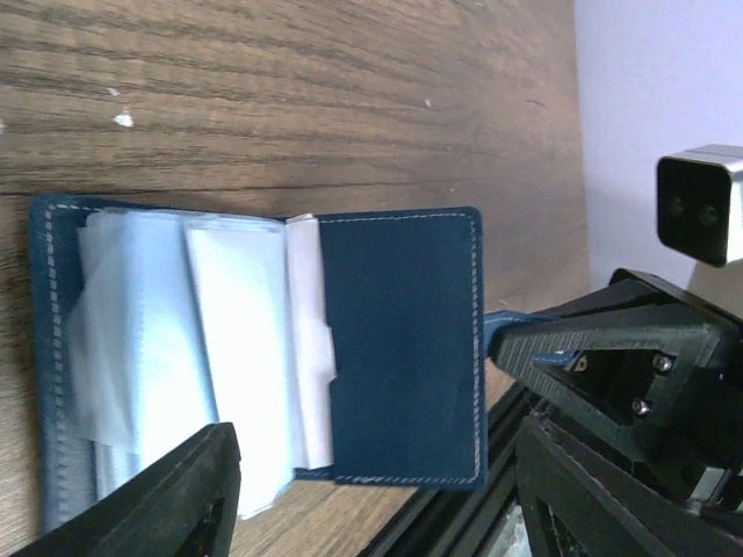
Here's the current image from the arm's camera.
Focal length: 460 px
> What would it take, sideways and vertically, for the arm to point at the card holder @ (403, 269), in m?
right 0.009 m, then up 0.008 m
